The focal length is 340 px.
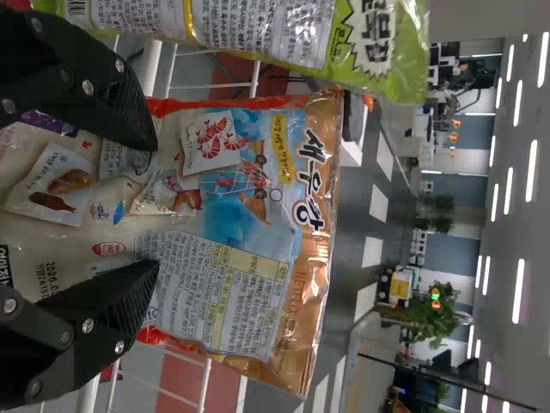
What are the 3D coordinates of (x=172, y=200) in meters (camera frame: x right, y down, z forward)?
(-0.048, -0.002, 0.153)

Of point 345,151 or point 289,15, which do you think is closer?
point 289,15

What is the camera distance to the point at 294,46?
0.601ft

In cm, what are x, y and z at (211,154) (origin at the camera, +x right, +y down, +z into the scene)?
(-3.0, -2.3, 15.3)

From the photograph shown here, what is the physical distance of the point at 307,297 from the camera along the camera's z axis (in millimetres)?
157

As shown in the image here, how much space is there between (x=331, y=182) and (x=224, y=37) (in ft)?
0.322

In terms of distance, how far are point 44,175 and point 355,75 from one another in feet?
0.540

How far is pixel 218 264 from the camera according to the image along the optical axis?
15.1 cm

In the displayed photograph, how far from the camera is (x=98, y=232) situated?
149 millimetres

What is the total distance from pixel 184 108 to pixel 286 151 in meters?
0.055

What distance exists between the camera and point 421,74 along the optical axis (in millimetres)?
199

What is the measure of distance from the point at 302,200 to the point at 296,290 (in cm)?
4.1

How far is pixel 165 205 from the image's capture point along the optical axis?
15.3 centimetres

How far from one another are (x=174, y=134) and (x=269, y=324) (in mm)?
99

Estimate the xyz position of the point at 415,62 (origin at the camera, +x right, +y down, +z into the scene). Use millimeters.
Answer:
(80, -83, 197)

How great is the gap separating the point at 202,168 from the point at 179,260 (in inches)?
1.69

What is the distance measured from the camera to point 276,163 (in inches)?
5.97

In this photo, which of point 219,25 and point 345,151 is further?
point 345,151

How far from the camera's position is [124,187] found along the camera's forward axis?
0.153m

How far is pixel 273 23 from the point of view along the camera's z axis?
0.177 meters
